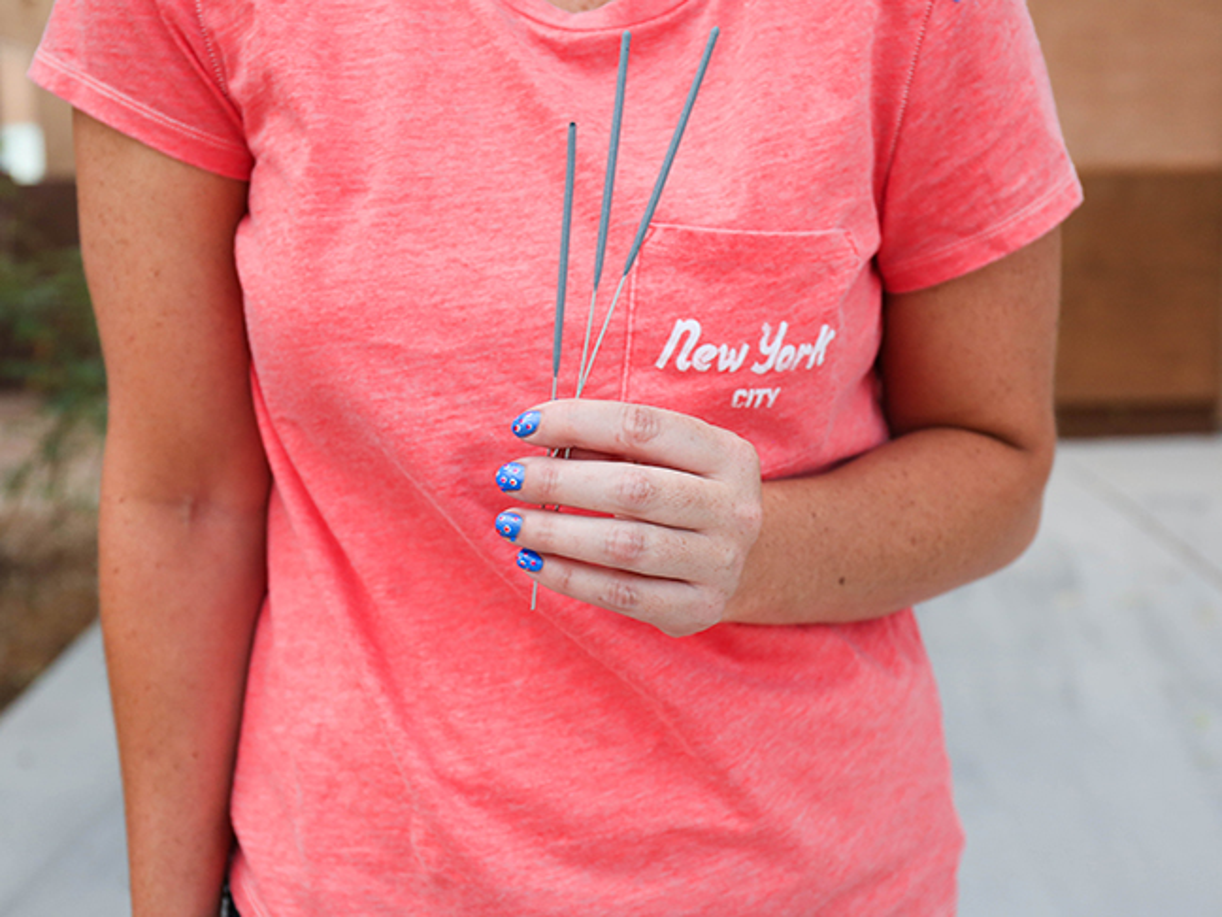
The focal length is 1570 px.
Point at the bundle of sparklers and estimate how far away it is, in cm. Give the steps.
Position in the image: (604, 221)
Edge pixels: (530, 606), (717, 29)
Size in the image = √((717 − 530)² + (606 − 29)²) = 607 px
Actual size ≈ 27.9 cm
Distance from the camera = focal length × actual size ÷ size in the image = 1570 × 27.9 ÷ 607 = 72.2 cm
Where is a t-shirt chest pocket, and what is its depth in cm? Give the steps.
Position in the image: (742, 333)
Edge pixels: (644, 246), (830, 410)
Size in the image = √((830 − 644)² + (410 − 246)²) = 248 px
Actual size ≈ 11.7 cm
Distance from the camera = focal length × actual size ÷ size in the image = 1570 × 11.7 ÷ 248 = 74.1 cm
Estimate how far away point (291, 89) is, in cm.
72.4
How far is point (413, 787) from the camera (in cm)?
76.5
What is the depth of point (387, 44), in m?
0.72
